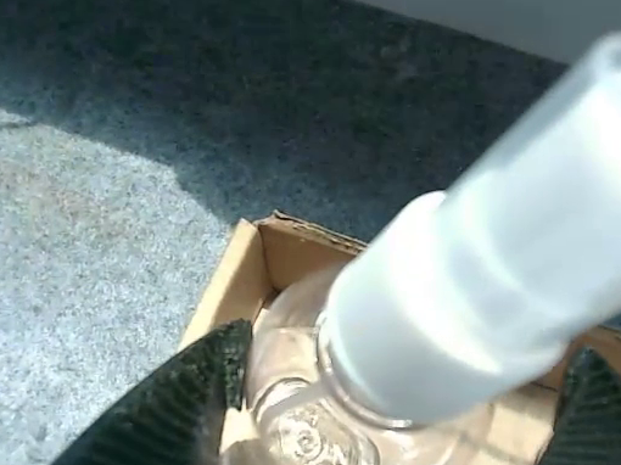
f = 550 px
Is the capped bottle at [485, 285] at a shallower depth than the point at [424, 166]? True or false?
true

farther from camera: the point at [20, 386] or the cardboard box at [227, 273]?
the point at [20, 386]

the point at [542, 407] vs the point at [454, 33], which is further away
the point at [454, 33]

